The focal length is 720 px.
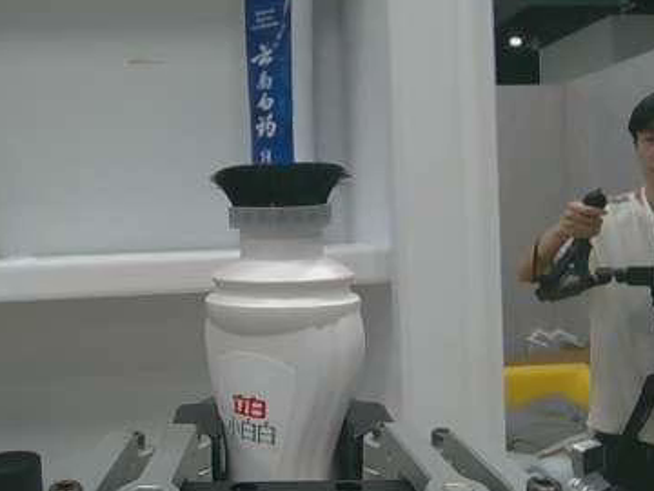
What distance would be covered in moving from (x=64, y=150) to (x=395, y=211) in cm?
20.0

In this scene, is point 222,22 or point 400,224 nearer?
point 400,224

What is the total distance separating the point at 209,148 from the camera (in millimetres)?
427

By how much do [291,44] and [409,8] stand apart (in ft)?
0.307

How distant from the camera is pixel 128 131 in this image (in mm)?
416

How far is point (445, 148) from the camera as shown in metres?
0.344

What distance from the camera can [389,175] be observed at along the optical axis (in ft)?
1.139

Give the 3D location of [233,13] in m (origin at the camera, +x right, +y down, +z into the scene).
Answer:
(-0.057, -0.141, 0.432)

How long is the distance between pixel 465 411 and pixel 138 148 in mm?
234

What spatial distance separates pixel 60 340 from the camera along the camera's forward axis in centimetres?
41.2

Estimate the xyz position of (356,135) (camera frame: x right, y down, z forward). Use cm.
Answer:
(1.6, -6.0, 39.9)

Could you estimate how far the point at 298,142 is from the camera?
41.2 cm

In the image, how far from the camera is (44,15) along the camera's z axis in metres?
0.406

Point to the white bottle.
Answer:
(286, 335)

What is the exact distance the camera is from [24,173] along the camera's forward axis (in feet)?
1.318

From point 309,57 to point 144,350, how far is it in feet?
0.653
